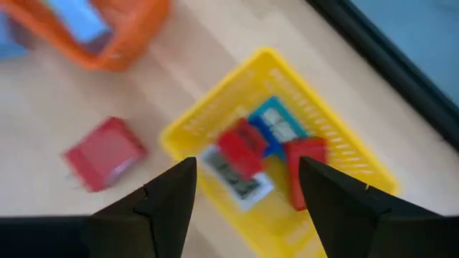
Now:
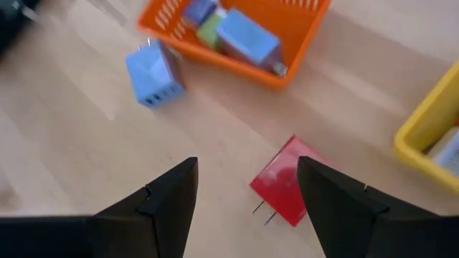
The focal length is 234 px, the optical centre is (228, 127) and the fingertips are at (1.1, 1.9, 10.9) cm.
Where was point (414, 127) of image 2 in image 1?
[180, 127]
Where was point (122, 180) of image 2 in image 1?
out of view
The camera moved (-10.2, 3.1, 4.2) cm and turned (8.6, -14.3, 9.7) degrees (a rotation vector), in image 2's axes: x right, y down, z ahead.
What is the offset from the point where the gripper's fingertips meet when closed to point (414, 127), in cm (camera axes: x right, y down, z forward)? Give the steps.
Match in image 1: (180, 127)
Lens distortion: small
With the camera's turn undone = (180, 127) rotated by (-8.6, 14.3, -9.7) degrees = (242, 165)
Disparity in x = 242 - 414 = -172 px
Pixels from centre = 242 - 228 = 14 px
Depth = (focal length * move right - pixels from centre * move ahead) / disparity = (234 * (-10.2) - 14 * 4.2) / (-172) = (-2386.8 - 58.8) / (-172) = -2445.6 / (-172) = 14.2 cm
Right of the camera = (x - centre x) * depth / focal length = (414 - 228) * 14.2 / 234 = 11.3 cm
Down from the camera = (y - centre y) * depth / focal length = (127 - 127) * 14.2 / 234 = 0.0 cm
Offset = (right, down, depth) - fingertips = (11.3, 0.0, 14.2) - (1.1, 1.9, 10.9) = (10.2, -1.9, 3.3) cm
Would closing now pinch that exact spot? no
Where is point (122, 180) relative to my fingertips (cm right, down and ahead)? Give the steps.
Match in image 1: out of view, so can't triangulate
Depth by eye: about 24.7 cm
Right of the camera: about -11.3 cm
Down from the camera: about 5.7 cm
Offset = (right, down, depth) - fingertips = (-11.3, 5.7, 24.7) - (1.1, 1.9, 10.9) = (-12.4, 3.8, 13.8) cm
Would closing now pinch that exact spot? no
